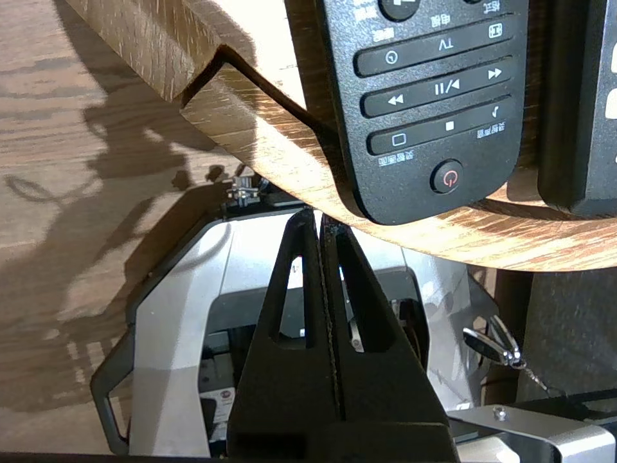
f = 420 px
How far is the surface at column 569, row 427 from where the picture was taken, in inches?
About 14.6 in from the camera.

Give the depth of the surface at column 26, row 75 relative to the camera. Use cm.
62.9 cm or so.

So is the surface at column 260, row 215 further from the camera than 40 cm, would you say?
yes

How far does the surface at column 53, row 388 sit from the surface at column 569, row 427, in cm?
Close to 89.0 cm.

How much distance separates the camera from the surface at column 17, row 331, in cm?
It's roughly 76.1 cm from the lens.

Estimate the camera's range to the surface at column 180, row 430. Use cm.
Estimated at 57.8 cm.

